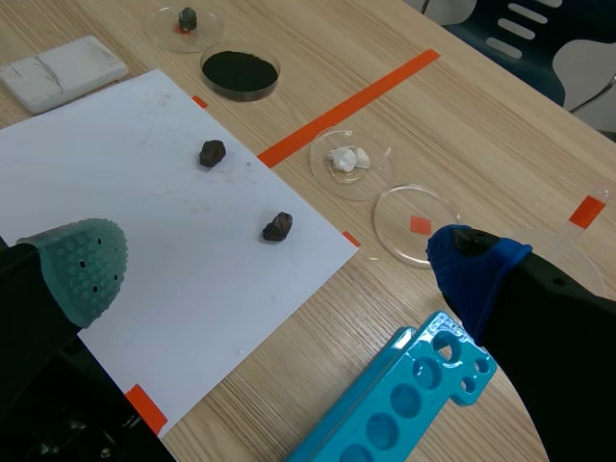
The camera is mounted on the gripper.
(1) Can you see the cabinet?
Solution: No.
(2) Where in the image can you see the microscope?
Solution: This photo doesn't show any microscope.
